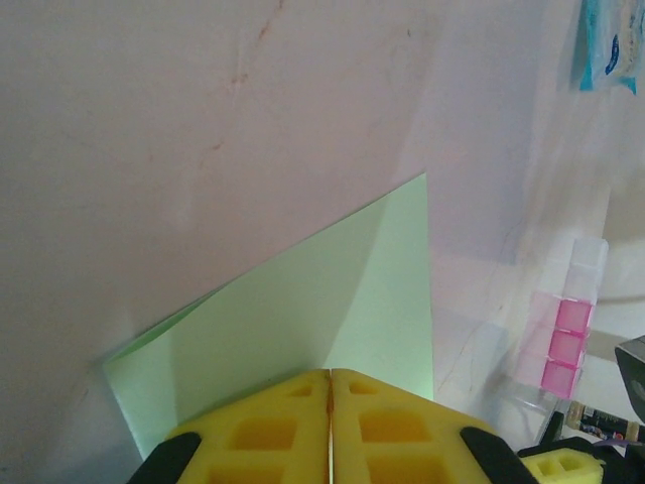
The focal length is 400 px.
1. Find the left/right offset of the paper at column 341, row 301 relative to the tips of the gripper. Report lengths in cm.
right: 0.3 cm
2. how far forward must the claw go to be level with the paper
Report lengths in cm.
1.4 cm
